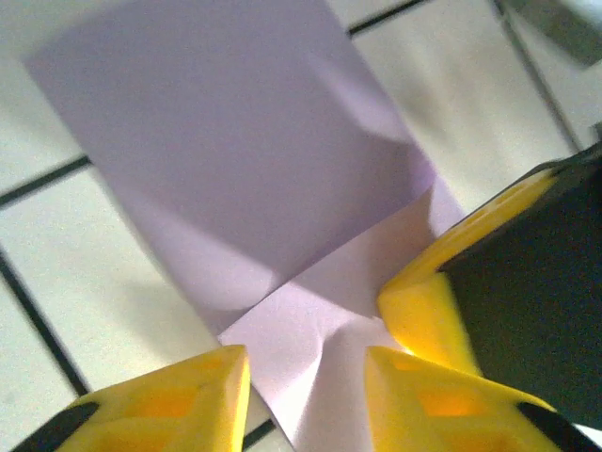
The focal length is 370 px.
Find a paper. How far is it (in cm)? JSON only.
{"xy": [235, 121], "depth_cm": 12.4}
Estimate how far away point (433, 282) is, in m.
0.094
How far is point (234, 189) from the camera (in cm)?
12.2
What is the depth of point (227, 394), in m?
0.073
